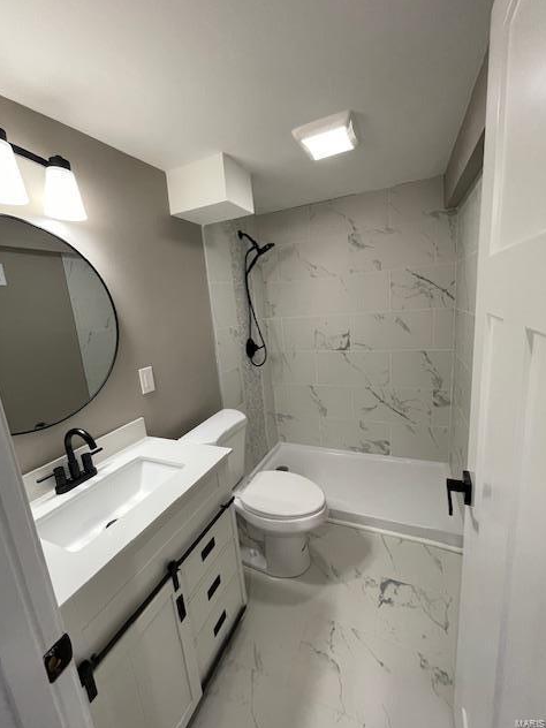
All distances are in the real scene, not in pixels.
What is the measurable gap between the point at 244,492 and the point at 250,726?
2.75 feet

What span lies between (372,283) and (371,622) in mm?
2010

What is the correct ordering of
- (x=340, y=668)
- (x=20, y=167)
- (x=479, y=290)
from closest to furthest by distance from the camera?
(x=479, y=290), (x=20, y=167), (x=340, y=668)

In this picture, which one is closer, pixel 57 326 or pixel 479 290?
pixel 479 290

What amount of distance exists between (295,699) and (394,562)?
0.83 m

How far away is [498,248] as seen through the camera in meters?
0.59

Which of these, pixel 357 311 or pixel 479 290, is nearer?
pixel 479 290

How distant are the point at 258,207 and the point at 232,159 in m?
0.83

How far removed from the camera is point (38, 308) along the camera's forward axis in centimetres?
110

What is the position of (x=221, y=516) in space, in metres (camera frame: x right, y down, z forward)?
(-0.21, 0.63, 1.25)

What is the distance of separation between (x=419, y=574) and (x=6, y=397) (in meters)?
2.05

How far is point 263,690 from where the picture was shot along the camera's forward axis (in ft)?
3.86

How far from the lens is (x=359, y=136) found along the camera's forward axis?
137cm

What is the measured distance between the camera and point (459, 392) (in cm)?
188

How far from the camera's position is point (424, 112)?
1207 mm

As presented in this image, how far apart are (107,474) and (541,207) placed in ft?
4.69

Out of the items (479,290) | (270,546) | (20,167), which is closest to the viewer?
(479,290)

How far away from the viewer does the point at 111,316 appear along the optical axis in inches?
51.9

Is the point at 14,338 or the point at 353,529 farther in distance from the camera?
the point at 353,529

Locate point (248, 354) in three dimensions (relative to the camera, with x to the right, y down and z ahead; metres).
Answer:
(-0.19, -0.08, 2.35)

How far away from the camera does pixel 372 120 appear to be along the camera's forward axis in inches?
48.9

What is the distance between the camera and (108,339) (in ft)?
4.32

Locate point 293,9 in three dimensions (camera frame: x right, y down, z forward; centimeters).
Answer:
(5, -90, 76)
